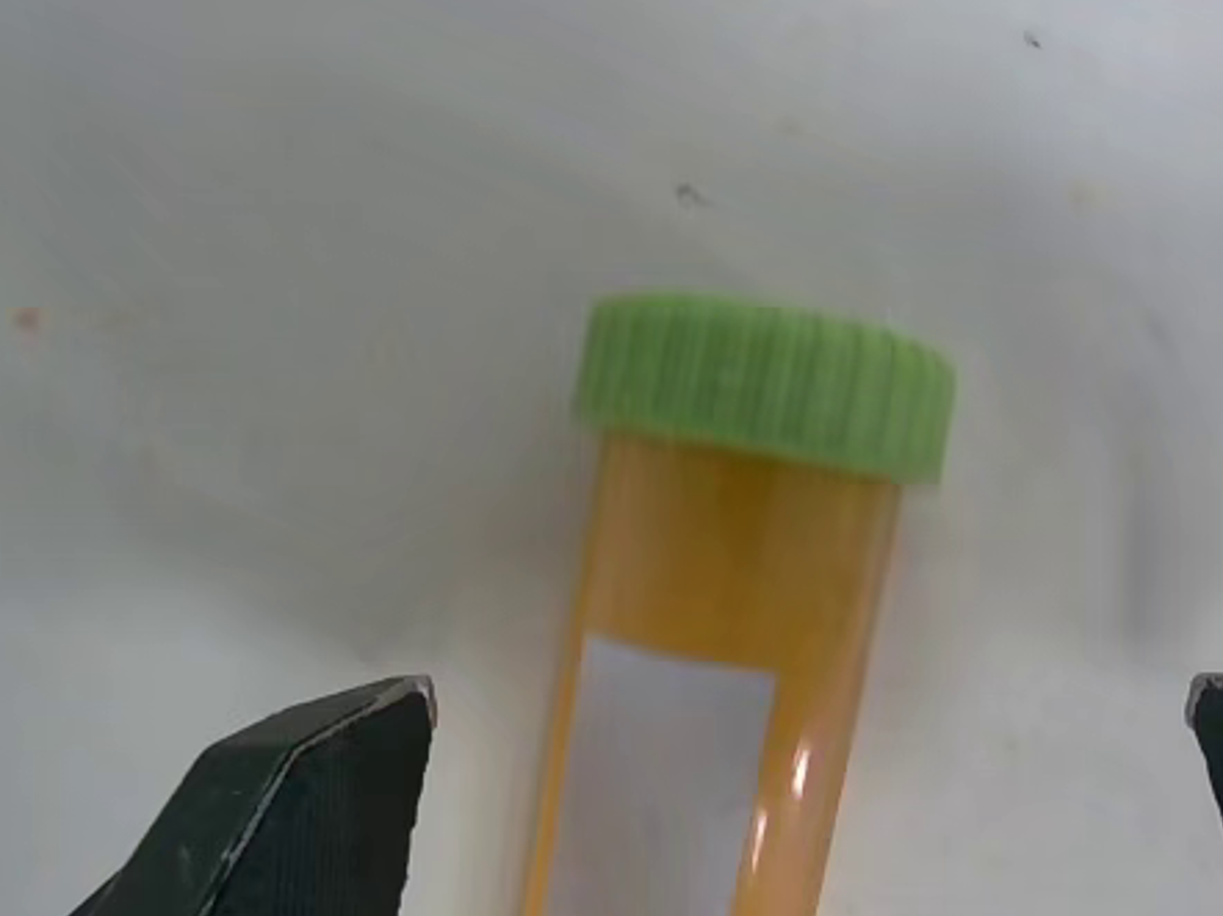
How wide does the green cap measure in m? 0.013
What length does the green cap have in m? 0.037
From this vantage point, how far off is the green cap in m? 0.099
